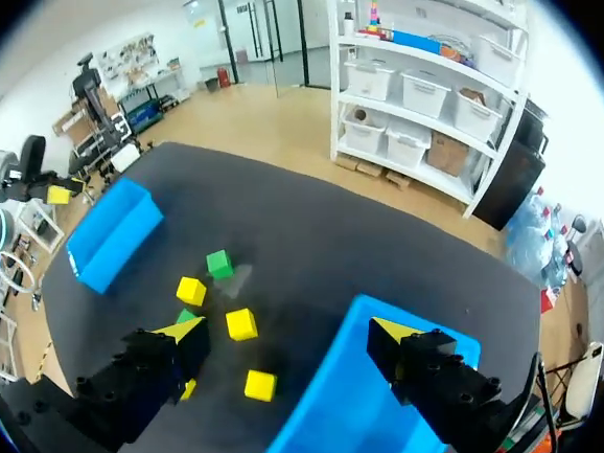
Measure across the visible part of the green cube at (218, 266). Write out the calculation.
Real size ≈ 4.2 cm
Endpoints: (214, 252), (223, 279)
Size in the image = sqrt((223 - 214)^2 + (279 - 252)^2) = 28 px
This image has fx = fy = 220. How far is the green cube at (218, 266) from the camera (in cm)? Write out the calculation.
Depth = focal length * real size / size in the image = 220 * 4.2 / 28 = 33.0 cm
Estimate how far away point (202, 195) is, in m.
0.43
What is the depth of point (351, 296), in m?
0.29
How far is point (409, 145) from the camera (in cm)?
115.7
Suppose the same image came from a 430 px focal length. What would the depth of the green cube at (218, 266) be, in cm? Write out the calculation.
Depth = focal length * real size / size in the image = 430 * 4.2 / 28 = 64.5 cm
